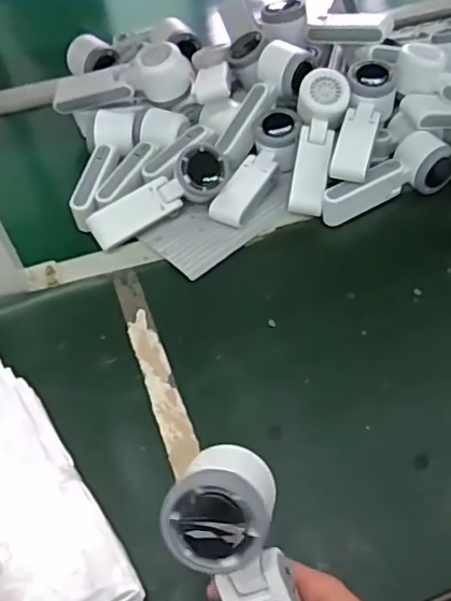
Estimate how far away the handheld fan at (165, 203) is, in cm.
66.2
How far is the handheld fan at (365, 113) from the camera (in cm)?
69.5
